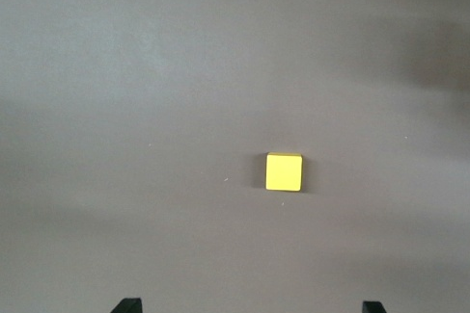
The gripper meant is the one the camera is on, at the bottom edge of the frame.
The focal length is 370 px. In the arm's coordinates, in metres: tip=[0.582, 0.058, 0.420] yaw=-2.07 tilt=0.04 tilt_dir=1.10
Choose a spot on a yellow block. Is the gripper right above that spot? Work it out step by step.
Yellow block: at (283, 172)
Going straight down, the gripper lands at: (279, 185)
Offset right in the picture ≈ 0.005 m
Offset up in the picture ≈ 0.019 m
Picture right, in the arm's axes = (cos(yaw), sin(yaw)) = (cos(-2.07), sin(-2.07)) = (-0.479, -0.878)
Picture up, in the arm's axes = (-sin(yaw), cos(yaw)) = (0.878, -0.479)
Move = offset right * picture right + offset up * picture up = 0.005 * (-0.479, -0.878) + 0.019 * (0.878, -0.479) = (0.014, -0.013) m
Goal = tip + move = (0.582, 0.058) + (0.014, -0.013) = (0.596, 0.045) m
Length of the move = sqrt(0.014^2 + (-0.013)^2) = 0.019 m
Lined up (within 0.02 m)? 0.019 < 0.02, so yes
